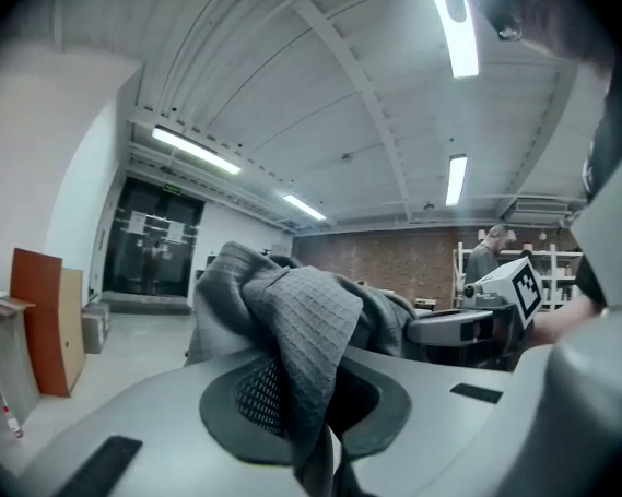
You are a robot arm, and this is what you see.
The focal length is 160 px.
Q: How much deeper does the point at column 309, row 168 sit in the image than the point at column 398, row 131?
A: Close to 0.98 meters.
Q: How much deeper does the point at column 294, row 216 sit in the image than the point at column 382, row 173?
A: Close to 1.77 meters.
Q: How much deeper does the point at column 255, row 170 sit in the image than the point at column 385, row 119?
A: Close to 1.14 meters.
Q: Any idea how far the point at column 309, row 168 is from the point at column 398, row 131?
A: Around 1.46 meters, point to point.
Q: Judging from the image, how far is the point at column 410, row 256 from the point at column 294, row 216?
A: Looks like 3.02 meters.
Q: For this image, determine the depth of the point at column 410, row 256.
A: About 3.58 meters.
